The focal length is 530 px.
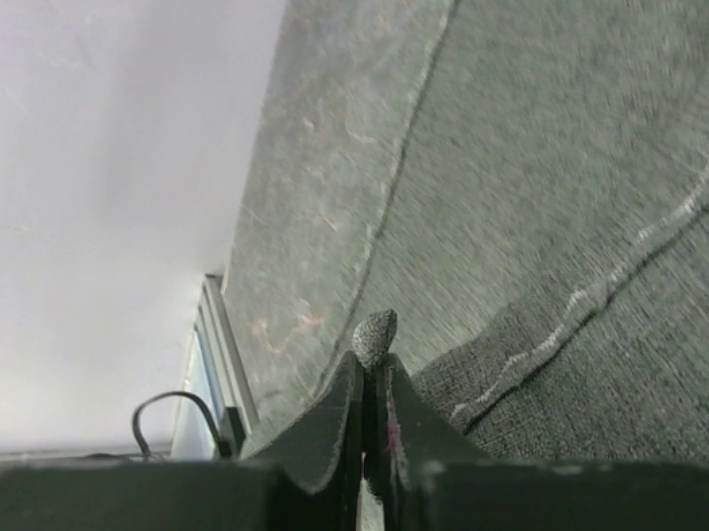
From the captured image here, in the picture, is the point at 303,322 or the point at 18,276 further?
the point at 18,276

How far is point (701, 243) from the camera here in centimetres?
12.7

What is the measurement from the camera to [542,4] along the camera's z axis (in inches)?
7.24

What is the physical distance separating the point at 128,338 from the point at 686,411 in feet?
2.12

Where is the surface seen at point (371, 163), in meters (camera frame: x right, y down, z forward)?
(0.009, -0.055, 0.287)

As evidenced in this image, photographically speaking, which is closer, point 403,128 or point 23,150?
point 403,128

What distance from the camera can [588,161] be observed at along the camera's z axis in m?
0.16

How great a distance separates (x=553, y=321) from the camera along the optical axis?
6.47 inches

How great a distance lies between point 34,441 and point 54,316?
0.20 meters

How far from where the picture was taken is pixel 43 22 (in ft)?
1.56

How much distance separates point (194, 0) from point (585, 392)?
0.50 m

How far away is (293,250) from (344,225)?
0.09 m

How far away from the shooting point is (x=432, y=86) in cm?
24.1

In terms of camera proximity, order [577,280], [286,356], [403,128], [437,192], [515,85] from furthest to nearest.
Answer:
[286,356] → [403,128] → [437,192] → [515,85] → [577,280]

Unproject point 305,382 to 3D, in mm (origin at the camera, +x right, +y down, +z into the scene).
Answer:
(-32, 77, 345)

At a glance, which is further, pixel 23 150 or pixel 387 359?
pixel 23 150

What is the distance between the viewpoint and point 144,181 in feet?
1.87

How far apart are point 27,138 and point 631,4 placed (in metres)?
0.53

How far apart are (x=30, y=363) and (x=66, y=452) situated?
0.16 metres

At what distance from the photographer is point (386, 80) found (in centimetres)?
28.3

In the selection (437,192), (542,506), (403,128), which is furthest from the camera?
(403,128)

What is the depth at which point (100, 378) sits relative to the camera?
0.67m

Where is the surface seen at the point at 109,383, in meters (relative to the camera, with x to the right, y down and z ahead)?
(-0.312, 0.151, 0.679)
